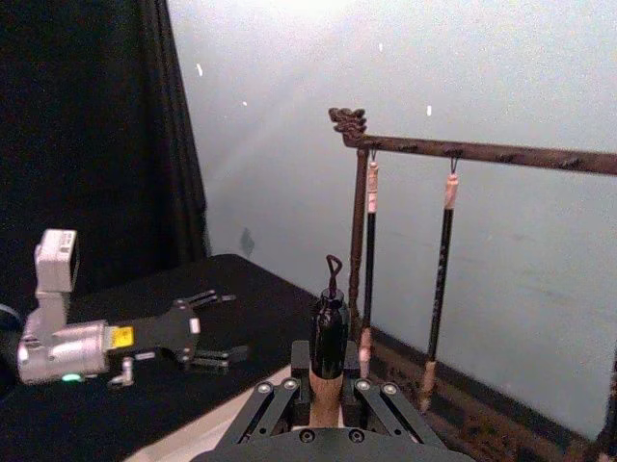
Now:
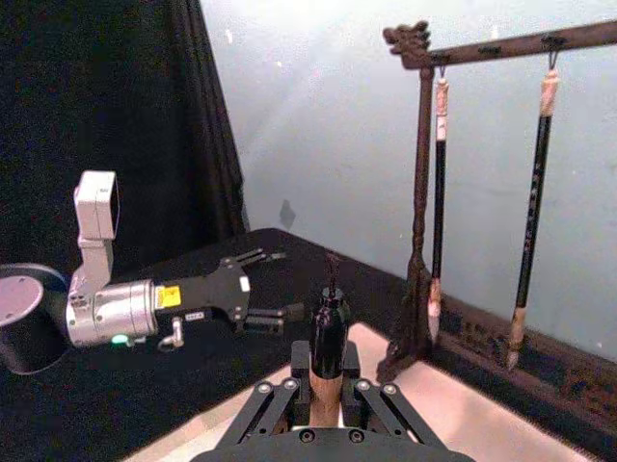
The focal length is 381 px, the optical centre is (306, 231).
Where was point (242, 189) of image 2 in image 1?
[205, 213]
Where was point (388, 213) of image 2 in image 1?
[337, 252]
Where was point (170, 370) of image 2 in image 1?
[119, 400]
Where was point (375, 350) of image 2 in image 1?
hidden
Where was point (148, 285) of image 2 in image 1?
[102, 326]
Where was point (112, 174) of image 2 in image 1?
[72, 233]
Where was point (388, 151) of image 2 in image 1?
[340, 197]
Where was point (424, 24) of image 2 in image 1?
[362, 112]
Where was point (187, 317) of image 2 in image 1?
[138, 356]
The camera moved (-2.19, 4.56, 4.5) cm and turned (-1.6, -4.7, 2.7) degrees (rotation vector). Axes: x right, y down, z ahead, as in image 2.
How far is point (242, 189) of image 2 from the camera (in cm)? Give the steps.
Match in image 1: (205, 213)
Lens distortion: small
Without the rotation = (205, 213) rotated by (1.6, 4.7, -2.7) degrees = (237, 207)
Parallax in y = 207 - 189 = 18 px
Pixels from centre = 207 - 231 = -24 px
Depth = (focal length · move down - pixels from centre · move ahead) / parallax = (381 · 4.56 - (-24) · 4.5) / 18 = (1737.36 - (-108)) / 18 = 1845.36 / 18 = 102.5 cm
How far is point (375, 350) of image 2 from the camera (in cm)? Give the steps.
Match in image 1: hidden, so can't triangulate
Estimated depth ≈ 48.5 cm
